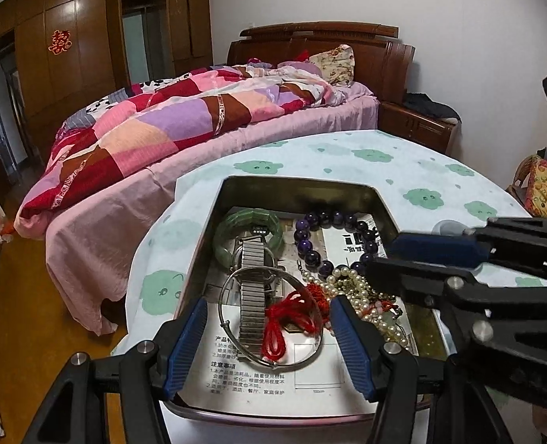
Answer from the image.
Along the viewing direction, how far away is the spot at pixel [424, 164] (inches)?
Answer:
about 13.9 inches
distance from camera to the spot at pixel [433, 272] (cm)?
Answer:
about 8.5 centimeters
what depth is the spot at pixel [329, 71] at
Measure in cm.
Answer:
about 145.9 centimeters
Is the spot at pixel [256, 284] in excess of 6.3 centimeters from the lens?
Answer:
yes
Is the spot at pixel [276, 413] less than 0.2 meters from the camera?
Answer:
yes
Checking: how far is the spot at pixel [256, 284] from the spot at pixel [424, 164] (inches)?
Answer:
about 14.4 inches
